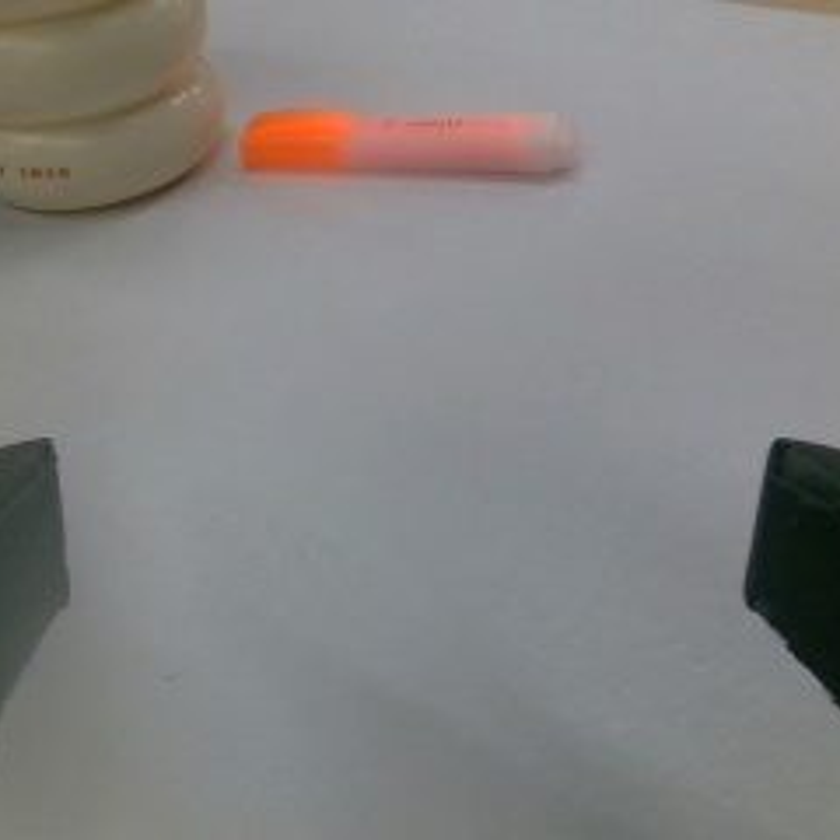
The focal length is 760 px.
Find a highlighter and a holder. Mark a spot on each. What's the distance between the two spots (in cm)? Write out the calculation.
Highlighter: pixel (407, 141), depth ~ 26.5 cm
Holder: pixel (75, 96), depth ~ 24.1 cm
Gap across the image ~ 10.8 cm
Depth gap = 26.5 - 24.1 = 2.4 cm
Distance = sqrt(gap across the image**2 + depth gap**2) = sqrt(10.8**2 + 2.4**2) = 11.1 cm
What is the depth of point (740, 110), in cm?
28.2
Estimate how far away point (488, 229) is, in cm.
24.3
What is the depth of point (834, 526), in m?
0.076
